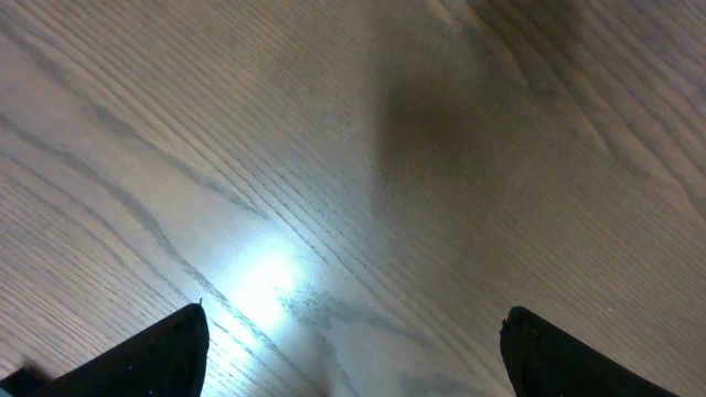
Q1. Estimate the camera's range to pixel (x=266, y=237).
A1. 255 millimeters

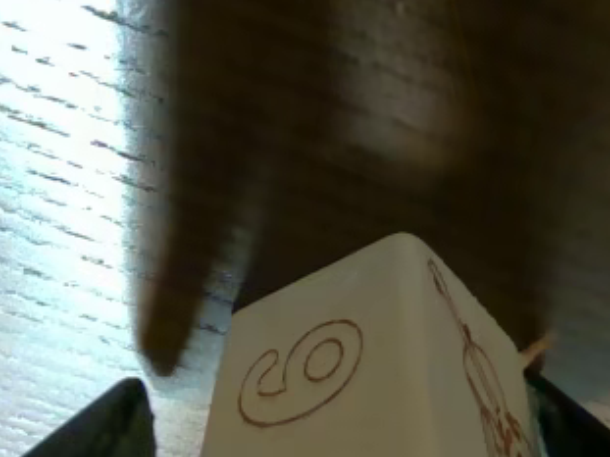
Q2. Estimate the camera's range to pixel (x=95, y=61).
A2. 64 millimeters

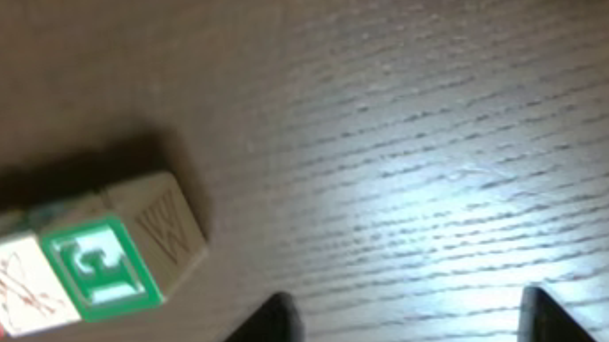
Q3. Estimate the camera's range to pixel (x=547, y=334).
A3. 74 millimeters

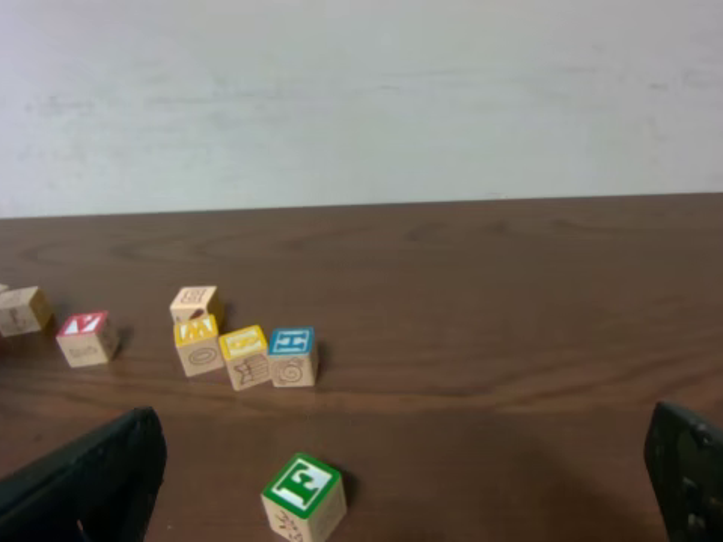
Q4. Estimate the camera's range to pixel (x=375, y=478).
A4. 280 millimeters

